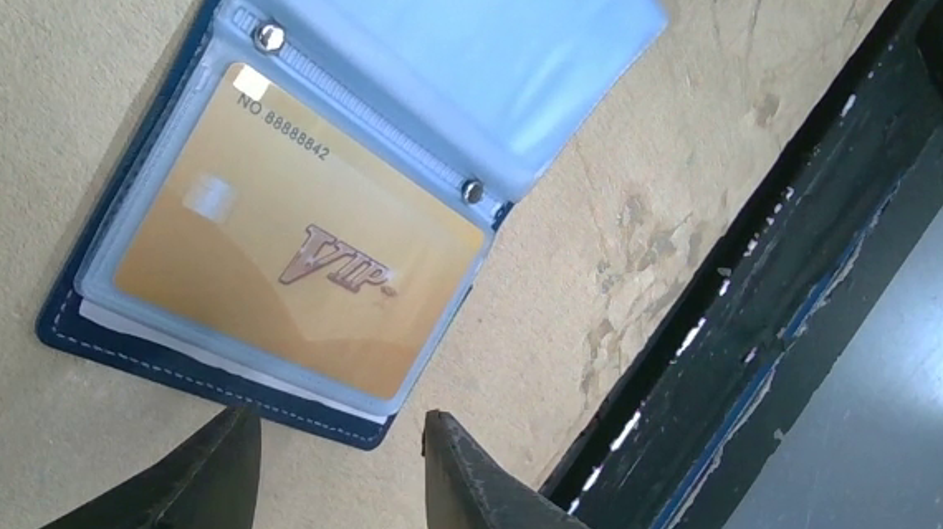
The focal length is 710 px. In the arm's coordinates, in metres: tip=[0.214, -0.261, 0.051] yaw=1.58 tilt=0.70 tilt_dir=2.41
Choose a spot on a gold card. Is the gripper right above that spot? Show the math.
Gold card: pixel (296, 250)
Where the gripper would land: (275, 362)
Gap right in the picture ≈ 0.005 m
Gap up in the picture ≈ 0.028 m
Picture right, in the arm's axes = (cos(yaw), sin(yaw)) = (cos(1.58), sin(1.58)) = (-0.009, 1.000)
Picture up, in the arm's axes = (-sin(yaw), cos(yaw)) = (-1.000, -0.009)
Move = gap right * picture right + gap up * picture up = 0.005 * (-0.009, 1.000) + 0.028 * (-1.000, -0.009) = (-0.028, 0.005) m
Goal = tip + move = (0.214, -0.261) + (-0.028, 0.005) = (0.186, -0.256) m
Length of the move = sqrt((-0.028)^2 + 0.005^2) = 0.028 m
Lined up (within 0.02 m)? 0.028 >= 0.02, so no
